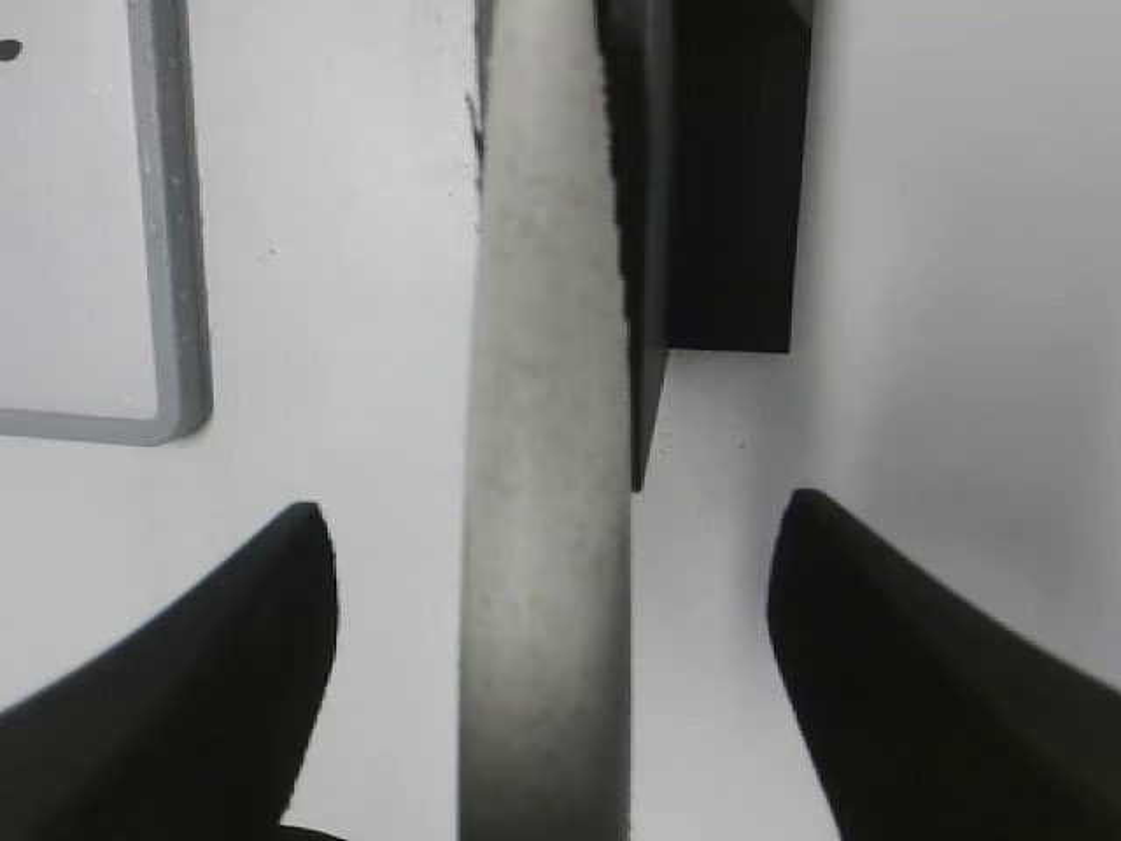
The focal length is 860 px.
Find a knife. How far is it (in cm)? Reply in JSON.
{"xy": [540, 528], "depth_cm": 8.6}
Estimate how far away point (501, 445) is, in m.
0.09
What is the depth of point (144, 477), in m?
0.26
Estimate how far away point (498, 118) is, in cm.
8.5
